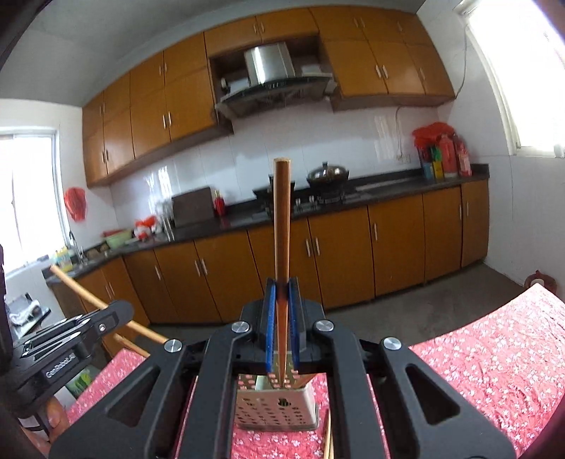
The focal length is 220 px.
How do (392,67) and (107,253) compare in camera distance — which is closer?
(392,67)

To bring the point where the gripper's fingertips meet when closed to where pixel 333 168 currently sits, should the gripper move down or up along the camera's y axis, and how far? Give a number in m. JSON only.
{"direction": "up", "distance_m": 0.449}

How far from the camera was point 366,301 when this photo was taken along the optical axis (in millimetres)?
1448

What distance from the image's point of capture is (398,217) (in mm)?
1251

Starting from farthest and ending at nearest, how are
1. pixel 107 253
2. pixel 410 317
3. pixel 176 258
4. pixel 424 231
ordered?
1. pixel 107 253
2. pixel 176 258
3. pixel 424 231
4. pixel 410 317

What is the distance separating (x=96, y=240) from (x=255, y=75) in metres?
2.153

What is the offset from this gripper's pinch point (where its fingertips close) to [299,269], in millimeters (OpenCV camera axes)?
(111, 217, 1245)

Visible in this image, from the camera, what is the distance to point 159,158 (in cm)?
175.1

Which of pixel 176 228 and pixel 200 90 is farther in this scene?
pixel 176 228

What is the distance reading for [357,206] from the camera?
125.4cm

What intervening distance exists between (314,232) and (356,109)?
3.918ft

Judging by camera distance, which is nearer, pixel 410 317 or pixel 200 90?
pixel 410 317

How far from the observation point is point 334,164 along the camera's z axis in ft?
5.735

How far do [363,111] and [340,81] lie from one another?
0.475 metres

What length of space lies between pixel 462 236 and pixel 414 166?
0.787 metres

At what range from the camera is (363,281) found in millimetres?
1377

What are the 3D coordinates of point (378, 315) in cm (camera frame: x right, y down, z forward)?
(64.4, 57.5, 127.0)

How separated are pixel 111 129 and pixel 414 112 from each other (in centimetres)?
285.5

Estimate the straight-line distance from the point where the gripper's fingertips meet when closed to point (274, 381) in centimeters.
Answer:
14.4

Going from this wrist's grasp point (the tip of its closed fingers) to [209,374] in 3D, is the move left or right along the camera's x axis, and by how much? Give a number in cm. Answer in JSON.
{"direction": "left", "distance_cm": 2.2}

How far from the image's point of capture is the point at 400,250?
1.306m

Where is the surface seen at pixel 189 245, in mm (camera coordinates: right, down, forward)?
(-620, 106, 1375)

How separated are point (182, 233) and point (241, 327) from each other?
162.5 cm

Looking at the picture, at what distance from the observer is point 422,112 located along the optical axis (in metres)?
1.558

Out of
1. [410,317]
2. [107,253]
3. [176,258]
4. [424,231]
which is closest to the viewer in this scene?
[410,317]

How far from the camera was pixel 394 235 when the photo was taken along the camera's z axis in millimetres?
1283

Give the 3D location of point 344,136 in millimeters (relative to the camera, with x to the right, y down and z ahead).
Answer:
(537, -797, 1690)
